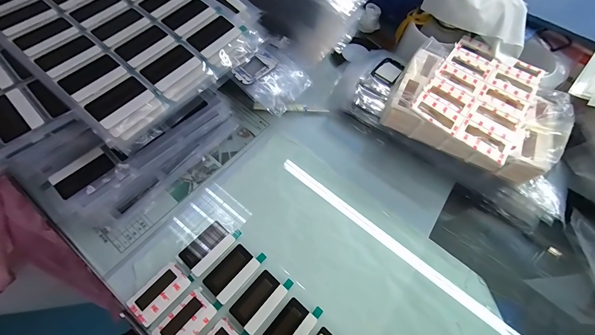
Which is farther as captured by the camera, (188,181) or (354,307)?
(188,181)

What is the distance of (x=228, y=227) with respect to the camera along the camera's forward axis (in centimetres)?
31.6

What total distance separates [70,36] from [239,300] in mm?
336

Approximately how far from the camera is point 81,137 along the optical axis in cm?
27.7

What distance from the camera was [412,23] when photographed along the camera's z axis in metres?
0.41

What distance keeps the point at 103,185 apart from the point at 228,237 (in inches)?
5.47

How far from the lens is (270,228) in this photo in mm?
319

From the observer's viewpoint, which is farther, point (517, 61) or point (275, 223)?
point (517, 61)

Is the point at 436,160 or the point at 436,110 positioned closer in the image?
the point at 436,110

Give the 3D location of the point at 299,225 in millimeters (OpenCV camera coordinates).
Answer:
(2, 69, 326)

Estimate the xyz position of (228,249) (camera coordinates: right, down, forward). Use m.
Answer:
(-0.077, 0.092, 0.305)

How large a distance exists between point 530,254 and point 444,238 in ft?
0.39

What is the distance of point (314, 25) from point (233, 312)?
37.4 cm

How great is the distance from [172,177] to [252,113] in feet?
0.47

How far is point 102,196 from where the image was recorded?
0.28m

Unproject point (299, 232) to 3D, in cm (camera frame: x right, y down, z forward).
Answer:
(0.2, 7.7, 32.3)

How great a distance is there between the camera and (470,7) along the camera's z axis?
0.35m

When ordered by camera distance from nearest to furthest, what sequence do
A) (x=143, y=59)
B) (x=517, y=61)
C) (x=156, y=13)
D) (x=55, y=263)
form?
1. (x=143, y=59)
2. (x=156, y=13)
3. (x=517, y=61)
4. (x=55, y=263)

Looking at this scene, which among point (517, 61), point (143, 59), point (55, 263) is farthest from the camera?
point (55, 263)

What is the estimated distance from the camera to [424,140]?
337 millimetres

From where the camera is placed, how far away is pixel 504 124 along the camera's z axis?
0.31 m

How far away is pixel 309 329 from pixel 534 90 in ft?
1.26

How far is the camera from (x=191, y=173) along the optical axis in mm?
346
